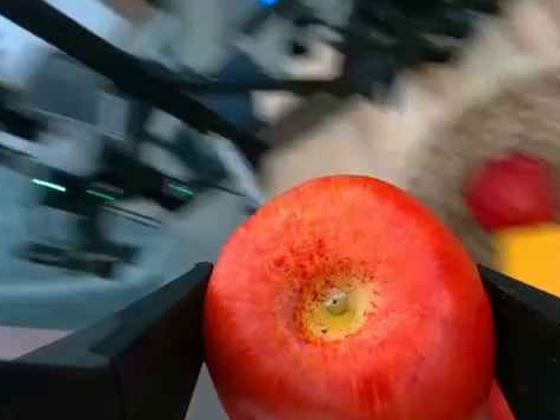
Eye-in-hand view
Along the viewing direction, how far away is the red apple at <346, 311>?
approx. 81 mm
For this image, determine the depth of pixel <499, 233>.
approx. 335 mm
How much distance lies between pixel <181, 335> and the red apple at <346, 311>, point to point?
approx. 36 mm
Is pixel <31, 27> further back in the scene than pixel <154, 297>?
yes
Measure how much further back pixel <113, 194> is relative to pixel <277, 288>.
approx. 669 mm
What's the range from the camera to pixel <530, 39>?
approx. 443 mm
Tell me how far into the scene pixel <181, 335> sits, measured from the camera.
approx. 83 mm
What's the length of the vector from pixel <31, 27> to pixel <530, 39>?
approx. 604 mm
